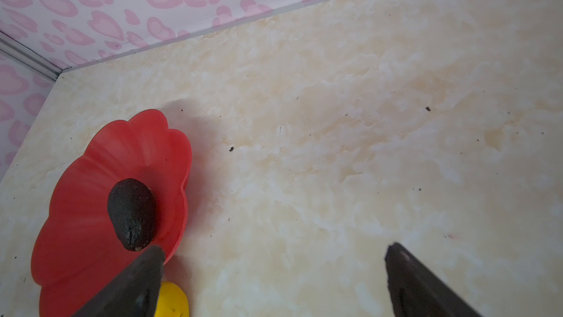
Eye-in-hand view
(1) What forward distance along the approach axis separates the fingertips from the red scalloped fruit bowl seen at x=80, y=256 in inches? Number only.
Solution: 5.9
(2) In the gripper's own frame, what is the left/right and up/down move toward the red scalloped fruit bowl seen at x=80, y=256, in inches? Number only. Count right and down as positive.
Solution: (-10.2, 8.1)
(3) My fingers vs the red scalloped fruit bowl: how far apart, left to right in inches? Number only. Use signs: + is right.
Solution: -10.2
